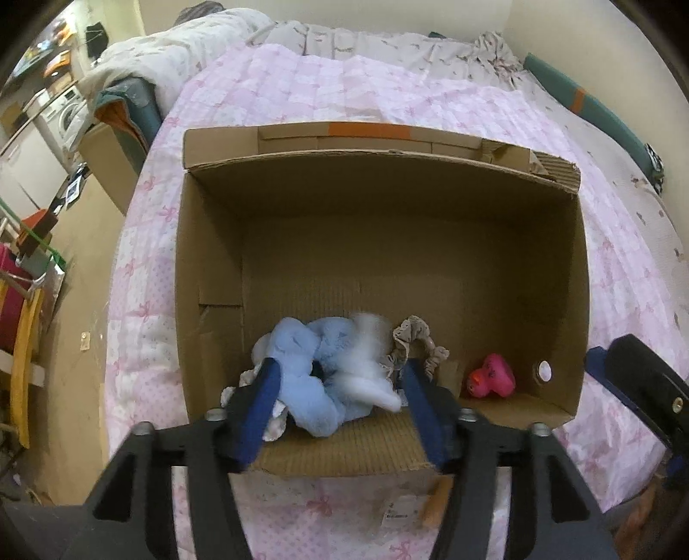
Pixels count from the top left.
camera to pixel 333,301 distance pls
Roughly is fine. around 224 mm
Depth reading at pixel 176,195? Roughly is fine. around 285 mm
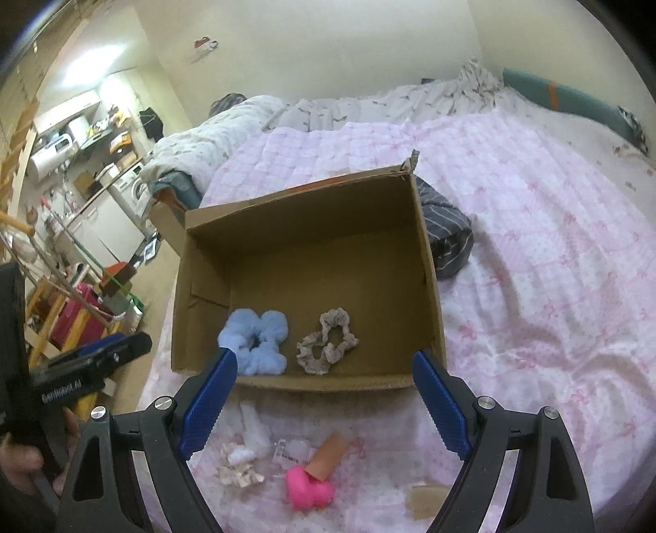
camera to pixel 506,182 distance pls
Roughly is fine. around 364 mm
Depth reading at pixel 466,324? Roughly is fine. around 249 mm
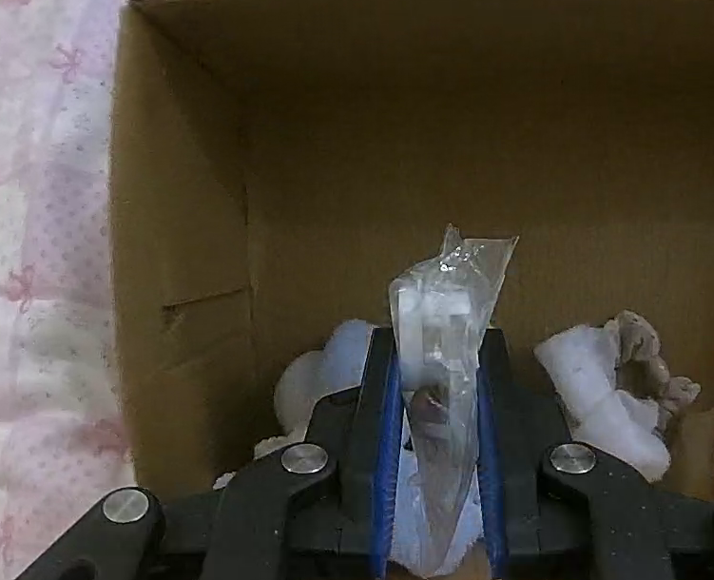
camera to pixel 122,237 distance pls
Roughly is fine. around 135 mm
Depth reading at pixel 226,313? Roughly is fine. around 210 mm
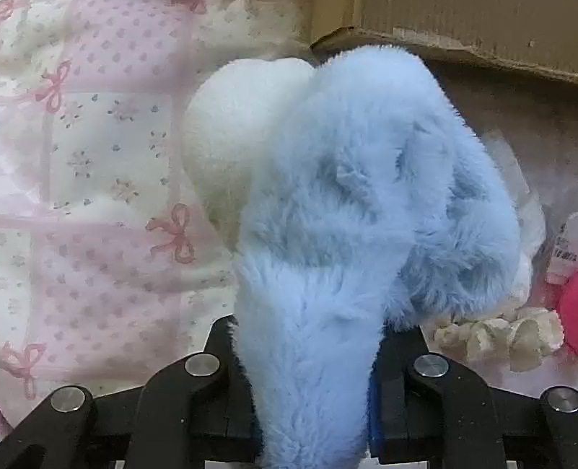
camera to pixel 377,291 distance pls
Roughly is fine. around 74 mm
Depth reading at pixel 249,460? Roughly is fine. around 74 mm
